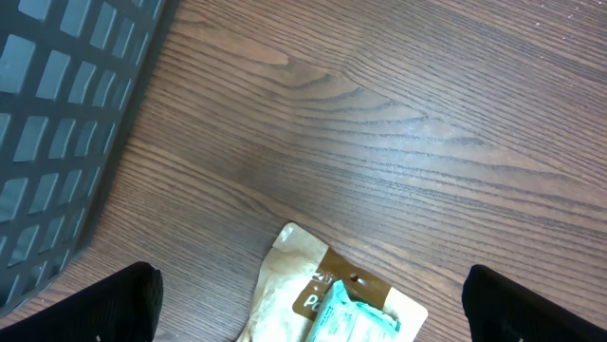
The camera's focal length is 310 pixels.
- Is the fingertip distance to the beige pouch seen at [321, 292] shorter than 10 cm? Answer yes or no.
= no
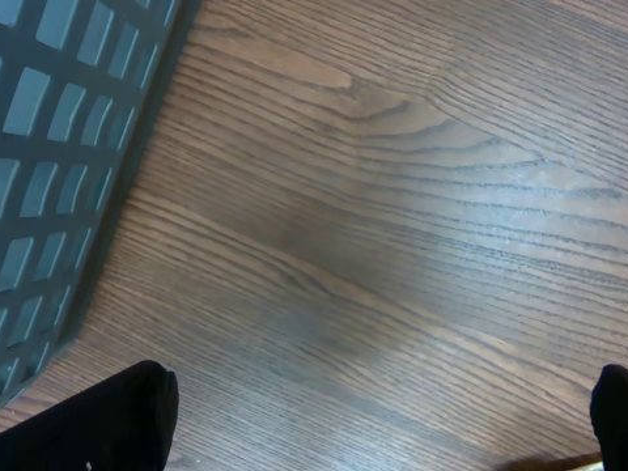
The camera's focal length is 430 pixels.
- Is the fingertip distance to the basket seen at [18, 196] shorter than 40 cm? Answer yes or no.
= yes
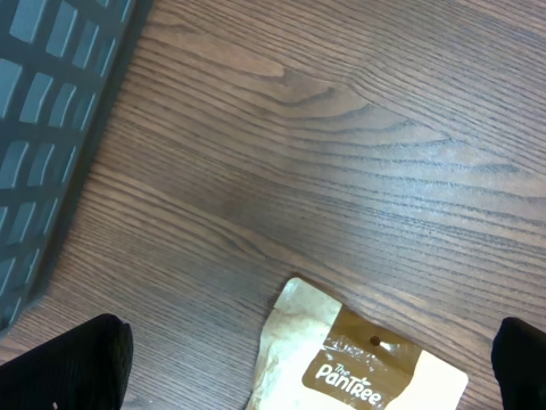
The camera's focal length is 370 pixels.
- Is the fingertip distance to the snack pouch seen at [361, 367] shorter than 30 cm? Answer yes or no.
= yes
